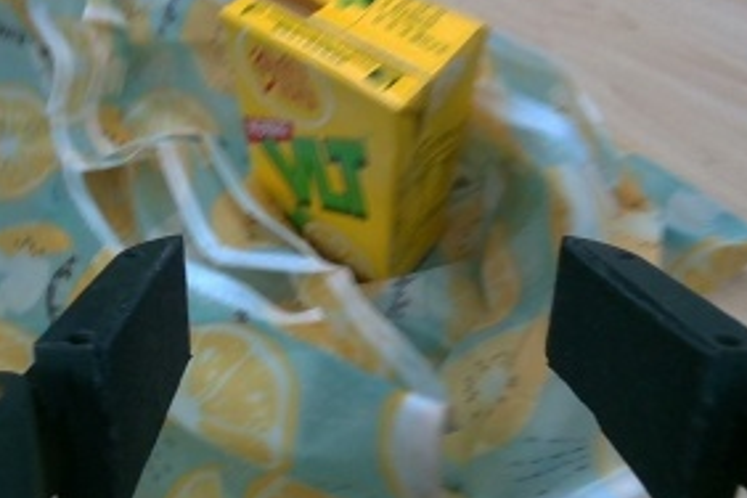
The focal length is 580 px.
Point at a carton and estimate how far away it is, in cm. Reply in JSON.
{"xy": [356, 104], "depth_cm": 14.8}
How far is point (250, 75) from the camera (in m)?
0.171
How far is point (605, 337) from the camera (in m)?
0.085
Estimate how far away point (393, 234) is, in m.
0.182
